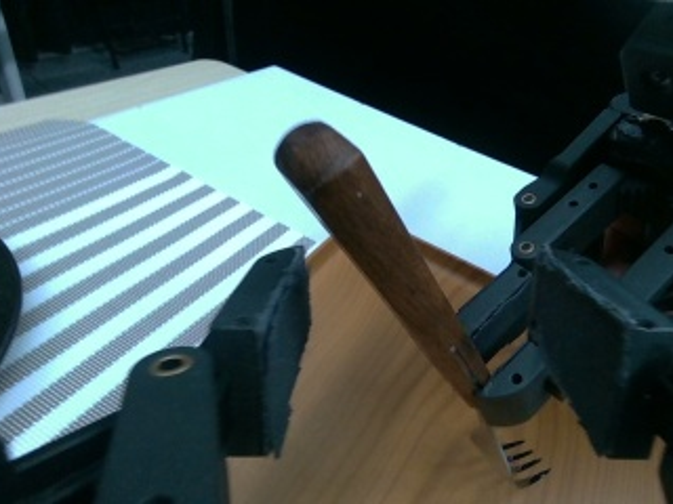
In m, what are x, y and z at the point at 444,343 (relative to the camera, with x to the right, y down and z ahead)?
(0.027, 0.023, 0.112)

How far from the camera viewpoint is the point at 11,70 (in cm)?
141.6

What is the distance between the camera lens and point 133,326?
24.7 cm

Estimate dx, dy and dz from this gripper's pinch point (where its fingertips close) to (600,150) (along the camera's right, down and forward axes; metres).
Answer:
(0.080, -0.046, 0.055)

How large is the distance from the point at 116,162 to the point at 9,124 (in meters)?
0.117

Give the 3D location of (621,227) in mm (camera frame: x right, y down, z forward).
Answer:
(113, -10, 170)

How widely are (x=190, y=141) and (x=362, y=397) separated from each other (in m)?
0.272

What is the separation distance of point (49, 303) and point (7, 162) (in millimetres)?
146

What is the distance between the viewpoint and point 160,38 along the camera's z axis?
2268mm

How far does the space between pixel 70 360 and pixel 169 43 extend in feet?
8.023

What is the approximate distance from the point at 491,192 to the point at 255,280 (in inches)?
14.58

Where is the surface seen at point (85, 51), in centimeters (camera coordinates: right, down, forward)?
(-107.9, -86.9, 206.0)

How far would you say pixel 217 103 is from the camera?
0.457 meters

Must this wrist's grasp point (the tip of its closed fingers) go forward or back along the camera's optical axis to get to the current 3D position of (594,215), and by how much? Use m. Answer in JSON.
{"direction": "forward", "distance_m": 0.043}

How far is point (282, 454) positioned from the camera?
0.203 metres

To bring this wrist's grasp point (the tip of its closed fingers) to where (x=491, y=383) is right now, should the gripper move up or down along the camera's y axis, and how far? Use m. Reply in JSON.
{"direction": "down", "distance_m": 0.029}

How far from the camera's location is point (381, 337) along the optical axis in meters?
0.261

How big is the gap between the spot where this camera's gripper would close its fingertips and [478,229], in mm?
274

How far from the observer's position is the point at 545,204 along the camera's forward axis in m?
0.159

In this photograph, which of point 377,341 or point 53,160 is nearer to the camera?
point 377,341

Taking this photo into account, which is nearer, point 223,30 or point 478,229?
point 478,229

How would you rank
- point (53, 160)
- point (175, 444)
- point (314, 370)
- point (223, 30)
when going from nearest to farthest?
point (175, 444), point (314, 370), point (53, 160), point (223, 30)

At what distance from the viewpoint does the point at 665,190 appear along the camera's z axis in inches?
5.76

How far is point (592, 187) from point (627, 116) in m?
0.032

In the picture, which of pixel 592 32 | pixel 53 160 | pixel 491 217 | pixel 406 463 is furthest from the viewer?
pixel 592 32

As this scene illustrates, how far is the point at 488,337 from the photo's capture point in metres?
0.139

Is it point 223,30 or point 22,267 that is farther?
point 223,30
